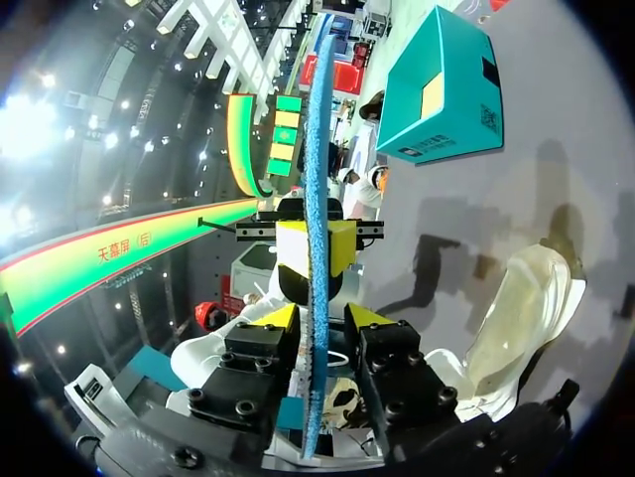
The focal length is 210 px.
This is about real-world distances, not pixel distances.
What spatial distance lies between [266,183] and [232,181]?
53.57 inches

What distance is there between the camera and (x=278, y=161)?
761.6cm

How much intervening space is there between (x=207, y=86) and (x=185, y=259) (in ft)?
19.75

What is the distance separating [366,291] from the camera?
2.765ft

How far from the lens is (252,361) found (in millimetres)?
70

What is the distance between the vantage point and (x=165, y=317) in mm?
5380

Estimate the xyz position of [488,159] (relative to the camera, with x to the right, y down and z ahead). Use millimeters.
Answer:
(300, -125, 277)

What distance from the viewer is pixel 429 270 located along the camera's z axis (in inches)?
17.04

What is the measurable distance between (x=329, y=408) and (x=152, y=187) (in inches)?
251.44

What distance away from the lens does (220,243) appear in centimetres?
699.5

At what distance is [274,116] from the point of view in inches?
280.96

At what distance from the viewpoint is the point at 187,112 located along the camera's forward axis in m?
4.73

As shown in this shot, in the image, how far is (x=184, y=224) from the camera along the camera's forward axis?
5744 mm

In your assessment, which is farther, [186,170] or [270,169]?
[270,169]

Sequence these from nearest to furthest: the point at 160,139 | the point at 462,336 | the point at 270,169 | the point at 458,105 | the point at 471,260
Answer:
the point at 458,105 → the point at 462,336 → the point at 471,260 → the point at 160,139 → the point at 270,169

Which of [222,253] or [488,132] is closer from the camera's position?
[488,132]

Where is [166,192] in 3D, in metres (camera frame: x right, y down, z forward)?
(-4.698, -1.099, 5.007)

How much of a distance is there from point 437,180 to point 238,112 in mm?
7751

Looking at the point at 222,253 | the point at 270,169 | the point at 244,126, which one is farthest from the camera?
the point at 270,169

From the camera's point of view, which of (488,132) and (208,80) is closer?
(488,132)

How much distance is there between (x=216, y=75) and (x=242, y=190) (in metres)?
4.57

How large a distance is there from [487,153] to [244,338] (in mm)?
433

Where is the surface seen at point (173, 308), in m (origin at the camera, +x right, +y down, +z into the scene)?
(-5.351, 2.858, 5.770)
